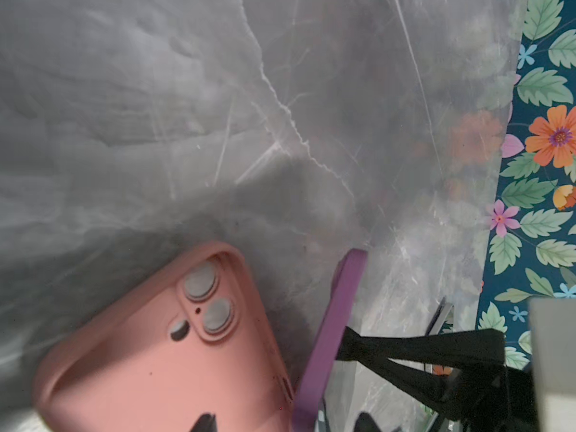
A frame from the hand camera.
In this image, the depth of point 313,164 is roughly 168 mm.
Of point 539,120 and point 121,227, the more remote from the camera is point 539,120.
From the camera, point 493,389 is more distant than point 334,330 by 43 mm.
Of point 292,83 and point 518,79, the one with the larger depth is point 518,79.
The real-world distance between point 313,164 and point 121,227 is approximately 97 mm.
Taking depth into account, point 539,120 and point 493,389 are 551 mm apart.
